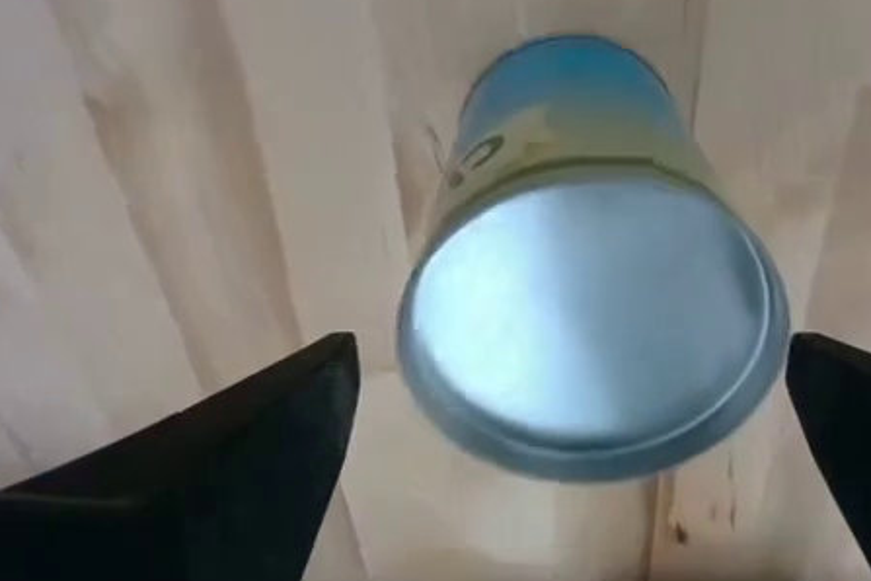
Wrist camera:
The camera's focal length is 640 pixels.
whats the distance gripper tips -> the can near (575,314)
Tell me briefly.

0.7 centimeters from the fingertips.

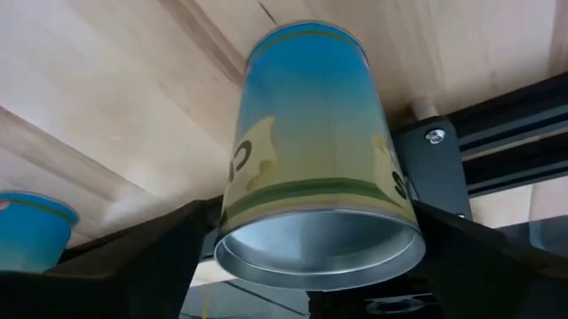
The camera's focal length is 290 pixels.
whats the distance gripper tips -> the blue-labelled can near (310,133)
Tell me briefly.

3.2 centimeters from the fingertips.

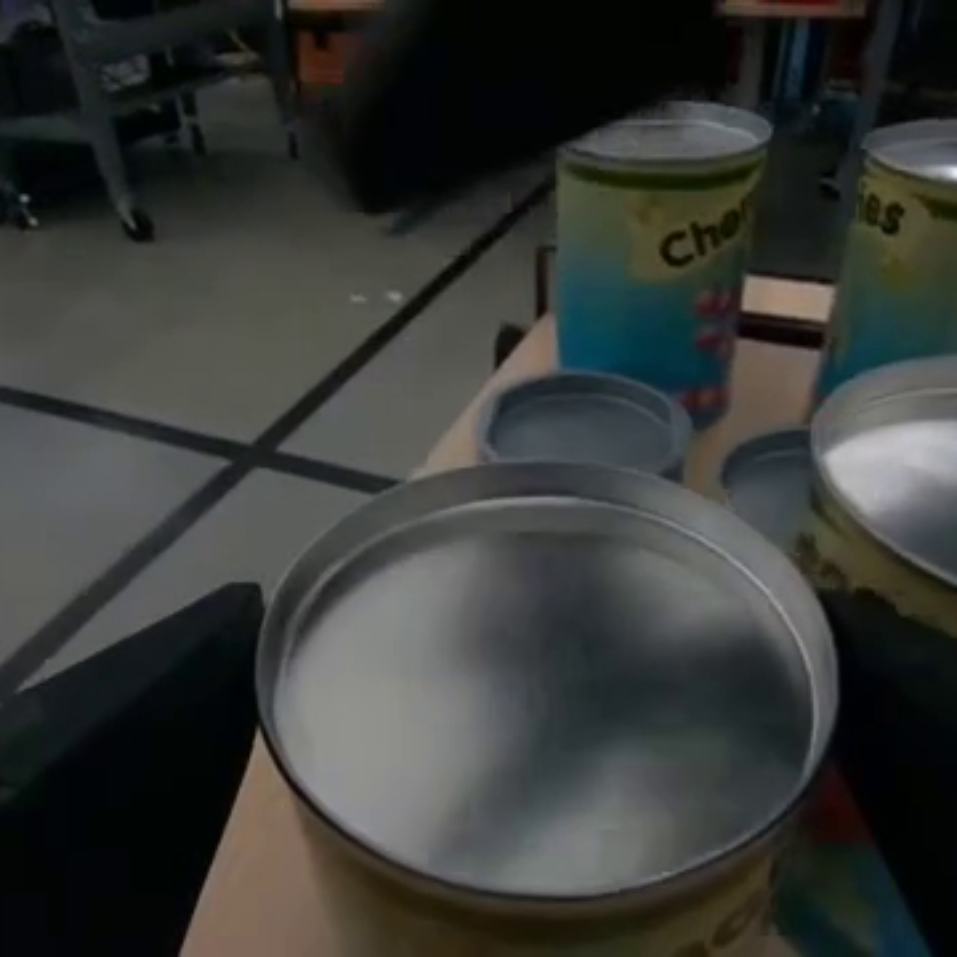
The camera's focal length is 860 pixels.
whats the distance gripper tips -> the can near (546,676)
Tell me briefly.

0.9 centimeters from the fingertips.

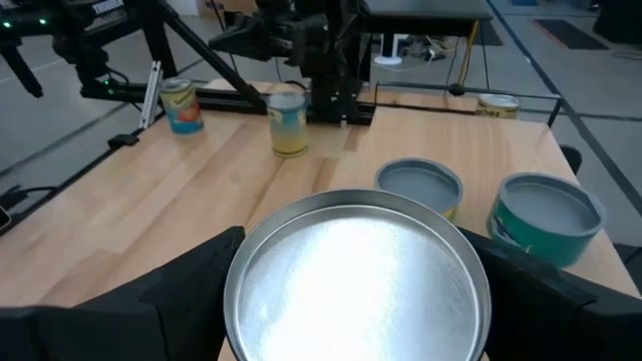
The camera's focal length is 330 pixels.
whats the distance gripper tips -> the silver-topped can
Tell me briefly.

1.9 centimeters from the fingertips.

